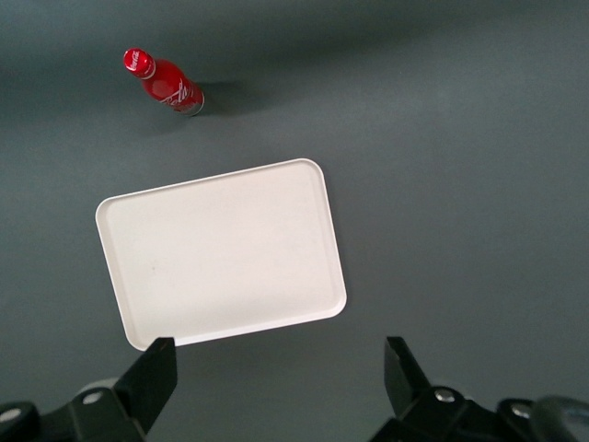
### how far is the bottle off the gripper centerline, left or right in cm?
left 16 cm

### If I'm looking through this camera, how far away is the bottle in cm?
44 cm

### Which way, up or down in its own camera frame, should the end effector shift to point directly at the bottle?
up

